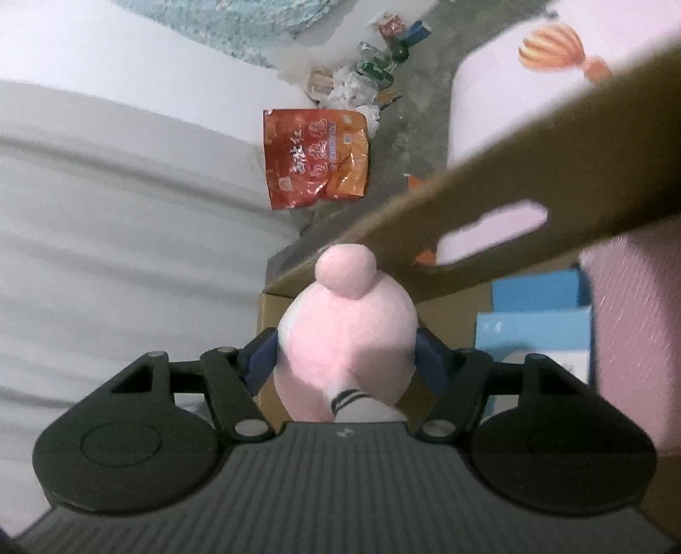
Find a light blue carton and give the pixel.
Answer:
(536, 332)

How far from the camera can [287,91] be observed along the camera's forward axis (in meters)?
1.454

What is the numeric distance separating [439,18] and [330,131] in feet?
2.379

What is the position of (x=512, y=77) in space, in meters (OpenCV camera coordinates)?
(0.148, -0.172, 0.222)

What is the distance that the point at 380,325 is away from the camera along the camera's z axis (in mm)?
123

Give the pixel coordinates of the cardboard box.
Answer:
[490,204]

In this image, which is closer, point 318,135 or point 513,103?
point 513,103

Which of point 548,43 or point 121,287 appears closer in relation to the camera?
point 548,43

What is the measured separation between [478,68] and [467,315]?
0.247 m

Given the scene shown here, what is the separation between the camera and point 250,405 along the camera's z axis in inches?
2.63

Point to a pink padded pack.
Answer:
(639, 323)

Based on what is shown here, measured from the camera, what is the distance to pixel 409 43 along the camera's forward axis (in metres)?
1.190

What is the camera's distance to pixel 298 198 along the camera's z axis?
4.047 ft

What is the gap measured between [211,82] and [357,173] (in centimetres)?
81.7

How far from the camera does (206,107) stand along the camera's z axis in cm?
119.0

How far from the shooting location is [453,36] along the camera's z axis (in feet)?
3.101

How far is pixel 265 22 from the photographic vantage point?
1.149 meters

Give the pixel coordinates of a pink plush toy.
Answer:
(347, 336)

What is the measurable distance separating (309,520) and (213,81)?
1.606m

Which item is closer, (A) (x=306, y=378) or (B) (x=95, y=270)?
(A) (x=306, y=378)

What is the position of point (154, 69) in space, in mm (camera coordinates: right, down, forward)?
(-848, -884, 1027)
